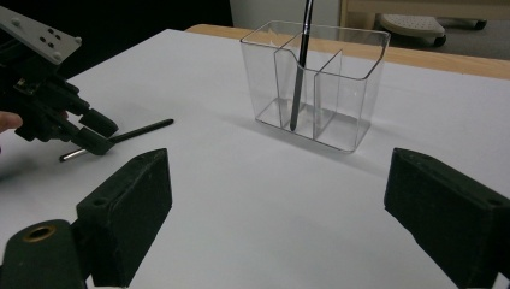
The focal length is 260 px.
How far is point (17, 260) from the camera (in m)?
0.050
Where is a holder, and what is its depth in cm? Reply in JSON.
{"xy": [342, 106], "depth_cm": 23.4}
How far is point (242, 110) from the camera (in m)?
0.350
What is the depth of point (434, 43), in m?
1.574
